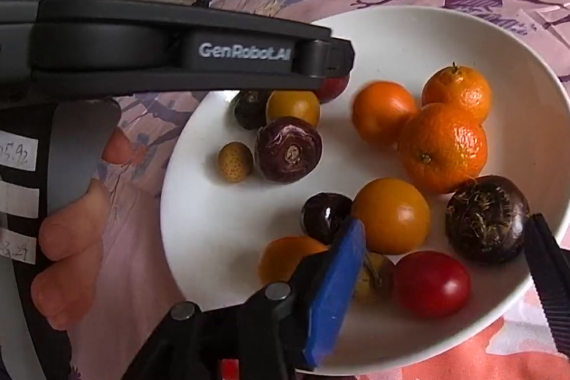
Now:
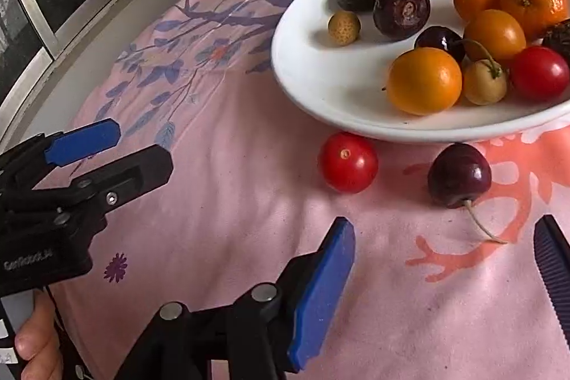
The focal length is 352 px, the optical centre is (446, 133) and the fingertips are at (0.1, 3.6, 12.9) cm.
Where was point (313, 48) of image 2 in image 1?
[206, 181]
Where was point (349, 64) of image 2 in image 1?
[237, 211]
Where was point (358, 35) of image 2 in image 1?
[251, 169]
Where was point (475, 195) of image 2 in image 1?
out of view
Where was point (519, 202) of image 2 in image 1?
out of view
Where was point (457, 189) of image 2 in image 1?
out of view
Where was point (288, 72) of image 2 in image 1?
[171, 220]
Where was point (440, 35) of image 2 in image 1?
[324, 208]
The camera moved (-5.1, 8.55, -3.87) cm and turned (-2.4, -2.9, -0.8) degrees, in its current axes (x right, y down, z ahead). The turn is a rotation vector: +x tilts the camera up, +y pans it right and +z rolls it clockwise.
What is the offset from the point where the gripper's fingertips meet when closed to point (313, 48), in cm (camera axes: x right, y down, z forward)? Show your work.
In image 1: (206, 181)
Lens distortion: too large to triangulate
Depth by eye ~ 24.1 cm
Right of the camera ~ -9.8 cm
Down from the camera ~ -6.2 cm
Offset = (right, down, depth) - fingertips = (-9.8, -6.2, 24.1) - (0.1, 3.6, 12.9) = (-9.9, -9.8, 11.2) cm
Is that point where the fingertips would close? no
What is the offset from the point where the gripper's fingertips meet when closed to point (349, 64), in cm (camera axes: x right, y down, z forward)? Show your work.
In image 1: (237, 211)
Lens distortion: too large to triangulate
Depth by eye ~ 23.2 cm
Right of the camera ~ -6.7 cm
Down from the camera ~ -4.7 cm
Offset = (right, down, depth) - fingertips = (-6.7, -4.7, 23.2) - (0.1, 3.6, 12.9) = (-6.8, -8.3, 10.3) cm
Is that point where the fingertips would close? no
